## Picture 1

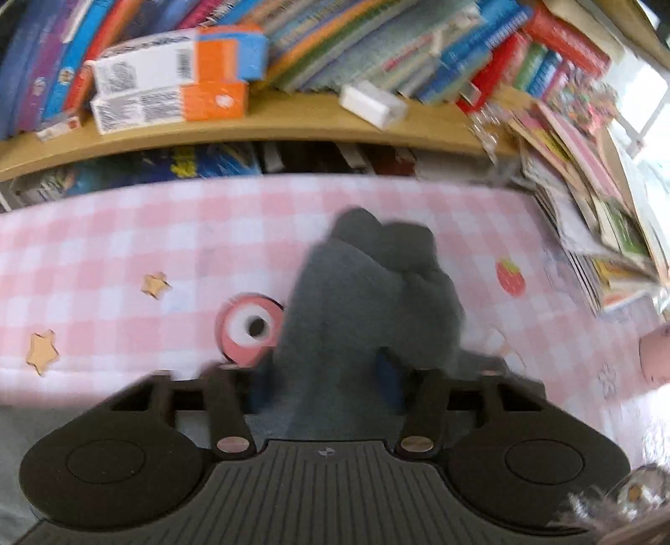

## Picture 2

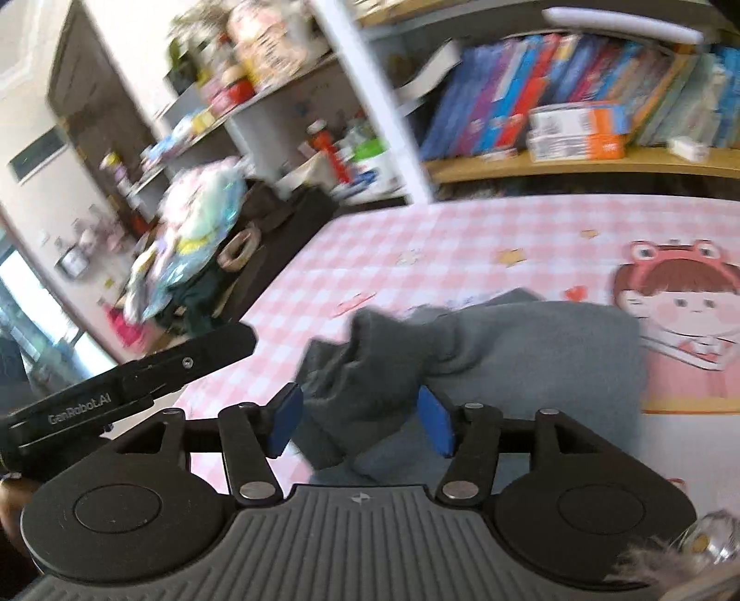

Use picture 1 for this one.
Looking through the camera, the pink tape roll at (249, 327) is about 19.6 cm away.
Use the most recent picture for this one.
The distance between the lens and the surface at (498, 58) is 39.3 cm.
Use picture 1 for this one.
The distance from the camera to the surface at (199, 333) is 18.8 cm.
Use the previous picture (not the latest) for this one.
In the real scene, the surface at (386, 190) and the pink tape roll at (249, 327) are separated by 18.0 cm, point to point.
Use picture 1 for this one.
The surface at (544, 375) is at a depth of 21.3 cm.
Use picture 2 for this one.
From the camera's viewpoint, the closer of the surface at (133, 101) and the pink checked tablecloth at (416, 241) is the pink checked tablecloth at (416, 241).
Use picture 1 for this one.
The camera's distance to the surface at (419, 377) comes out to 9.0 cm.
